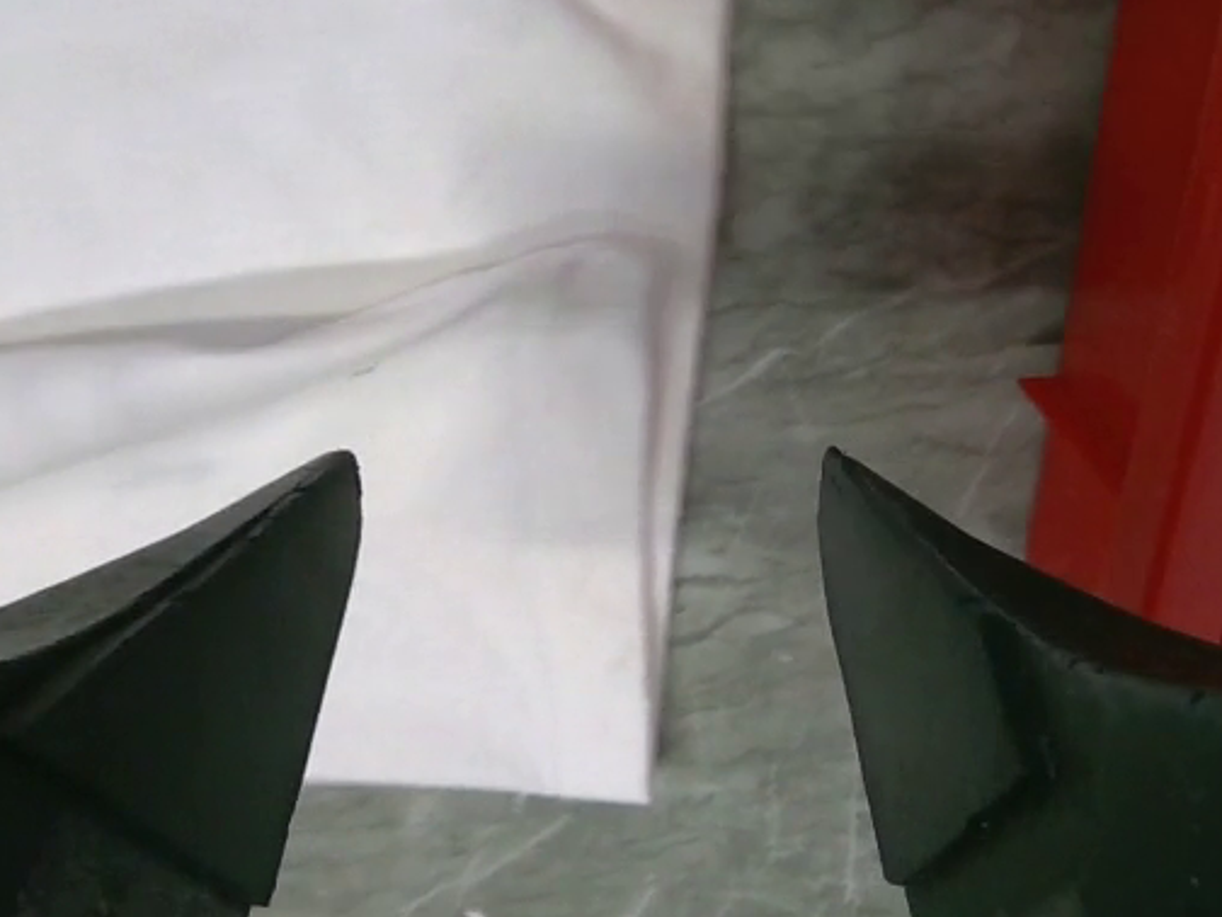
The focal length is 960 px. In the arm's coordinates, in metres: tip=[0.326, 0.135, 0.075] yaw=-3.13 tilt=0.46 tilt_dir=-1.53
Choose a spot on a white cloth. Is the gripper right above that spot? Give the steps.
White cloth: pixel (272, 120)
Spot straight below the gripper: (601, 329)
Offset right in the image ≈ -0.063 m
Offset up in the image ≈ 0.045 m
Image right, in the arm's axes = (cos(yaw), sin(yaw)) = (cos(-3.13), sin(-3.13)) = (-1.000, -0.012)
Image up, in the arm's axes = (-sin(yaw), cos(yaw)) = (0.012, -1.000)
Move = offset right × image right + offset up × image up = -0.063 × (-1.000, -0.012) + 0.045 × (0.012, -1.000) = (0.064, -0.044) m
New position = tip + move = (0.326, 0.135) + (0.064, -0.044) = (0.390, 0.091) m
Distance to move = √(0.064² + (-0.044)²) = 0.078 m
Lined up (within 0.02 m)? 0.078 ≥ 0.02, so no
